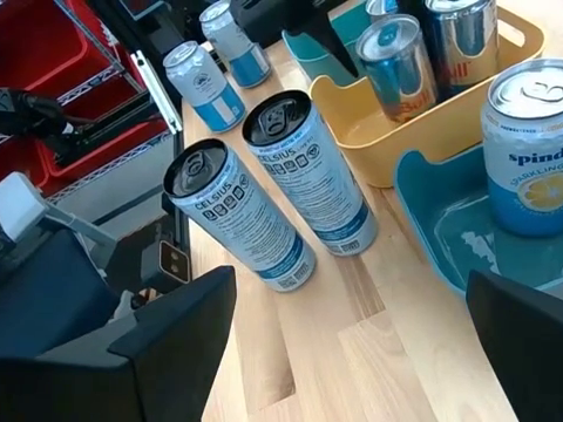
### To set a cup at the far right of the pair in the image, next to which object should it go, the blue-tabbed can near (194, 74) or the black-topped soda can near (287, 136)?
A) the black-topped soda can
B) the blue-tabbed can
A) the black-topped soda can

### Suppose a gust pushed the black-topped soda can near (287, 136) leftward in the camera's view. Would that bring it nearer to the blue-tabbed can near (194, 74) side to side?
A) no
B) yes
B) yes

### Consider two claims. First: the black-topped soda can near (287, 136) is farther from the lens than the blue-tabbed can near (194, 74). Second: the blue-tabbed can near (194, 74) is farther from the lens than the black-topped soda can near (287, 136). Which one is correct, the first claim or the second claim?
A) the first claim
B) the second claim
B) the second claim

